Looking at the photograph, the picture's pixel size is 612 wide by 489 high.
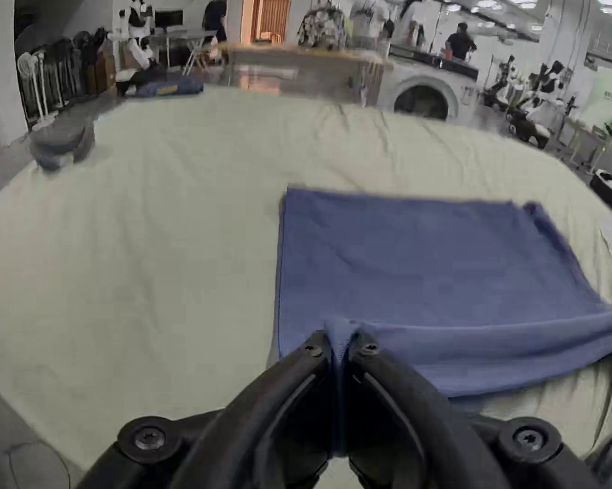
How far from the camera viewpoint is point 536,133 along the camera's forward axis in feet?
9.109

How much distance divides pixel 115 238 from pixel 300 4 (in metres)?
6.497

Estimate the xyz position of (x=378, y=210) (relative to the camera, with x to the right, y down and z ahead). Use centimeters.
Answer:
(12.0, -5.6, 42.5)

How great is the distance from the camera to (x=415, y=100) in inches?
51.89

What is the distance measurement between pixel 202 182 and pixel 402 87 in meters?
1.359

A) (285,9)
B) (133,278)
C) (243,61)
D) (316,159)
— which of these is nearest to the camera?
(133,278)

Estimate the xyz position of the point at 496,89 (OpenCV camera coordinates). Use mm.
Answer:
(4634, -3738, 4488)

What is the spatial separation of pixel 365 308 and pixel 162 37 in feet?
18.956

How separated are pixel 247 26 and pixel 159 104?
621.6cm

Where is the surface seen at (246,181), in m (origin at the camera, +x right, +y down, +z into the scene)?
(-0.105, -0.107, 0.443)

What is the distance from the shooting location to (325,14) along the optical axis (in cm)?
103.1

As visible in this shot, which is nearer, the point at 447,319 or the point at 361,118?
the point at 447,319

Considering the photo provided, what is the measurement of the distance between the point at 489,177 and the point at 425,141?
0.219m

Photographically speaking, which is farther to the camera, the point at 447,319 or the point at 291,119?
the point at 291,119

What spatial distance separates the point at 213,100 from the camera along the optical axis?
762 millimetres

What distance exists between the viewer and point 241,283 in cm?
30.6

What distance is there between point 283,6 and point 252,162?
641.3 centimetres

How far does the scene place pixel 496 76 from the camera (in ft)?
14.548

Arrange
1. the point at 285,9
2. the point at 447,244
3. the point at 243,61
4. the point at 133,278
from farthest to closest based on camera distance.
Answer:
the point at 285,9 → the point at 243,61 → the point at 447,244 → the point at 133,278

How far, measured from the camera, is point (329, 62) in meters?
1.099

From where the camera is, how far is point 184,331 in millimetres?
255

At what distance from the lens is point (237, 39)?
4824mm

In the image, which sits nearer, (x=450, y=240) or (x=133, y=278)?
(x=133, y=278)
